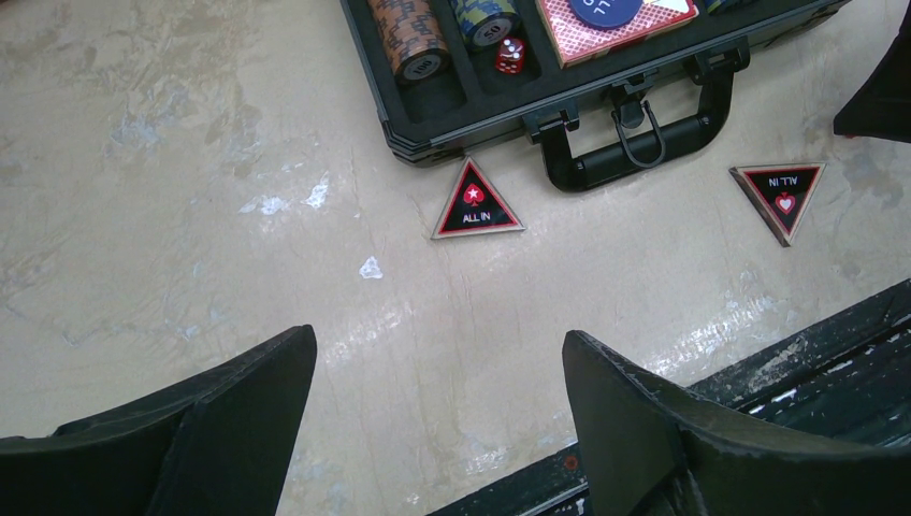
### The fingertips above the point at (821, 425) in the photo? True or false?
True.

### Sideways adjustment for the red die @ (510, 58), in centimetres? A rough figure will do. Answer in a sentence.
Relative to the jaws, the side-to-side position of the red die @ (510, 58) is 4 cm to the right.

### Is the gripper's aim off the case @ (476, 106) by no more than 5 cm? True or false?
True

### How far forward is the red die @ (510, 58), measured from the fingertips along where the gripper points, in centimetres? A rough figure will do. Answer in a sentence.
Only counting the approach direction, the red die @ (510, 58) is forward of the fingertip plane by 22 cm.

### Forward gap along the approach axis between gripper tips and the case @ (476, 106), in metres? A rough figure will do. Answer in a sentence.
In the pointing direction, the distance still to close between the jaws and the case @ (476, 106) is 0.19 m.

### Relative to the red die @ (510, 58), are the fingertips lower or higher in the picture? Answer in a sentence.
The fingertips are lower in the picture.

